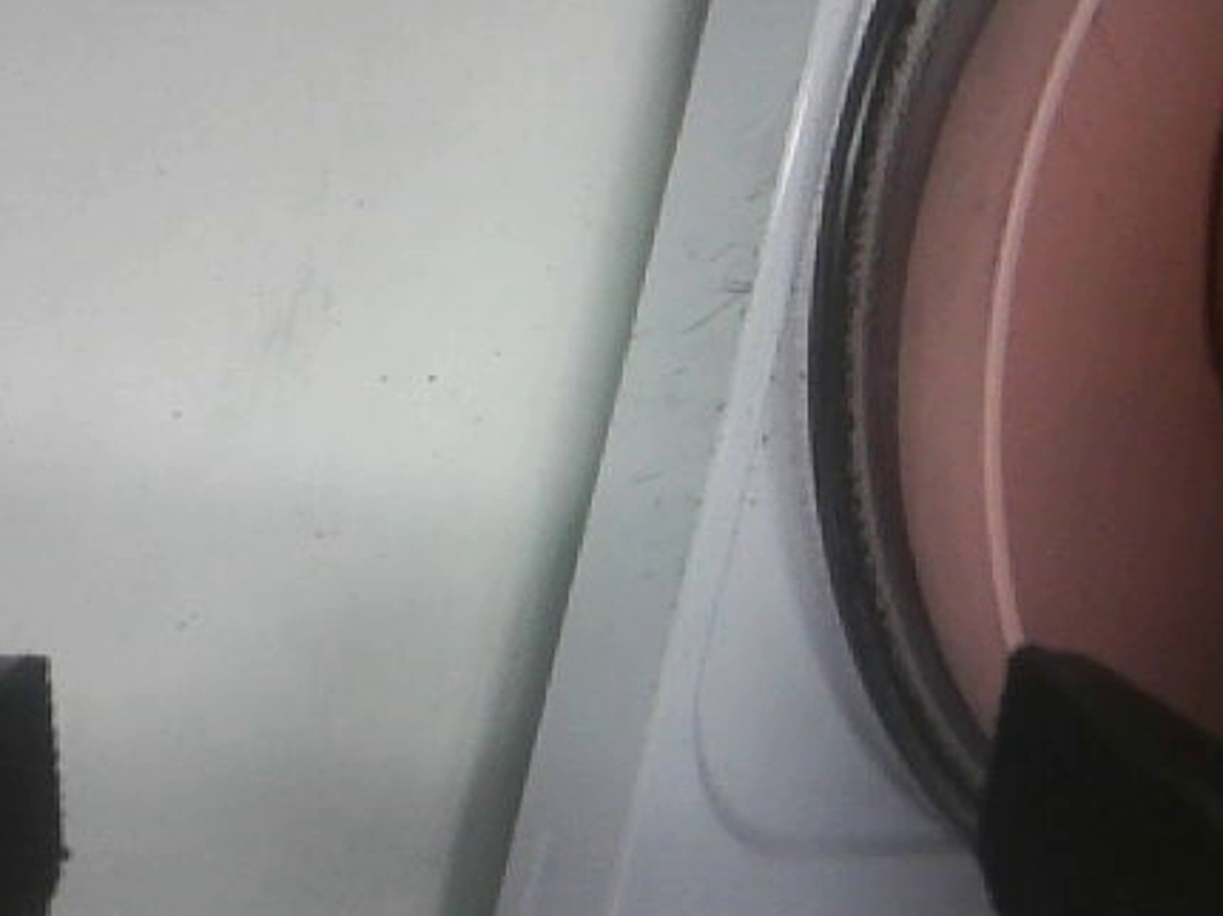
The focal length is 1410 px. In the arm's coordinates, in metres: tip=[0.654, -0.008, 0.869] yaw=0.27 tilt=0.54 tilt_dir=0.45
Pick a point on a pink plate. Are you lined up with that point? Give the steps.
Pink plate: at (1093, 416)
Where the gripper would land: (106, 400)
Gap right in the image ~ 0.160 m
Gap up in the image ~ -0.010 m
Image right, in the arm's axes = (cos(yaw), sin(yaw)) = (cos(0.27), sin(0.27)) = (0.964, 0.267)
Image up, in the arm's axes = (-sin(yaw), cos(yaw)) = (-0.267, 0.964)
Move = gap right * image right + gap up * image up = 0.160 * (0.964, 0.267) + (-0.010) * (-0.267, 0.964) = (0.157, 0.033) m
Goal = tip + move = (0.654, -0.008) + (0.157, 0.033) = (0.811, 0.025) m
Length of the move = sqrt(0.157**2 + 0.033**2) = 0.160 m
Lined up (within 0.02 m)? 0.160 >= 0.02, so no
